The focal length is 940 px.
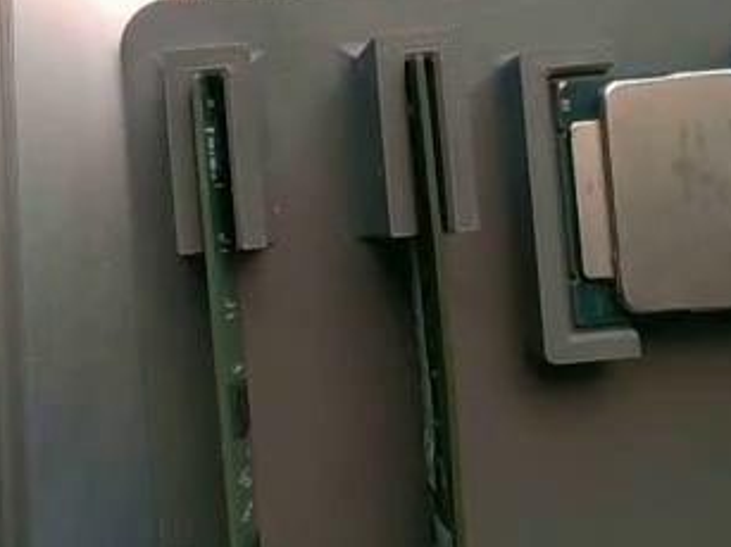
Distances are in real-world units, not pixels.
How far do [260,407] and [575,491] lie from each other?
0.063 m

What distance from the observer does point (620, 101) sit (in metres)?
0.176

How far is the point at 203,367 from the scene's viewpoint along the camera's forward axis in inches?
7.18

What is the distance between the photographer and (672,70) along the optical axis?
0.630 ft

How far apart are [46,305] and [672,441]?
0.126 metres

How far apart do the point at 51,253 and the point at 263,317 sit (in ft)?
0.147

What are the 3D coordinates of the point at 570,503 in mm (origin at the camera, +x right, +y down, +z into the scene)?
(39, 44, 192)

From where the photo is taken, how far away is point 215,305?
0.153 m

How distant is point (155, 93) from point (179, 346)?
1.96 inches

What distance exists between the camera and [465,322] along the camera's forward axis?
0.187 metres

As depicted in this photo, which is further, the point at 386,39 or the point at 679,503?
the point at 679,503

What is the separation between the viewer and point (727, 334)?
0.195 m

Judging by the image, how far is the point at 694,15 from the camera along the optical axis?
0.193 metres

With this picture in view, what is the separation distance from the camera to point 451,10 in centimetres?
18.6

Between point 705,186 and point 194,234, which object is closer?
point 194,234

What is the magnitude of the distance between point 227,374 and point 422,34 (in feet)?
0.225

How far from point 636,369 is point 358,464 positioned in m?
0.057

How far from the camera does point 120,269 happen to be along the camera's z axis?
0.184 meters

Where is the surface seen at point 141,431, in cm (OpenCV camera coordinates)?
(-4.5, 3.2, 18.5)

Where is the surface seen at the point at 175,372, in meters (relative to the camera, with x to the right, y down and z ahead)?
(-0.038, 0.020, 0.183)

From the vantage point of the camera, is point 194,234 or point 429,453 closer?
point 194,234
